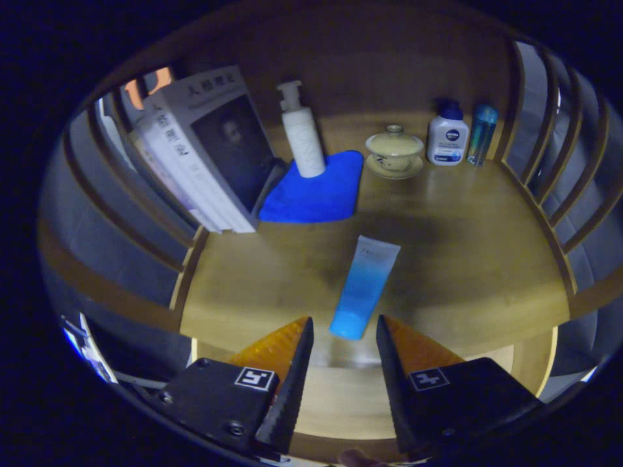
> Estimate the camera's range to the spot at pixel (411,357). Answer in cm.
I'd say 7.7 centimetres.
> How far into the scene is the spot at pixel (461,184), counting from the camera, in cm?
Somewhere near 23.1 centimetres.
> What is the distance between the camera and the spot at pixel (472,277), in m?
0.154 metres, roughly.
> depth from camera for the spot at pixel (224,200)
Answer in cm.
Somewhere near 23.0 centimetres.
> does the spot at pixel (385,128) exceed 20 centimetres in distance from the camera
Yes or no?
yes
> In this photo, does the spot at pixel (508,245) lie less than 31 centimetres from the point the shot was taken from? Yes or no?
yes
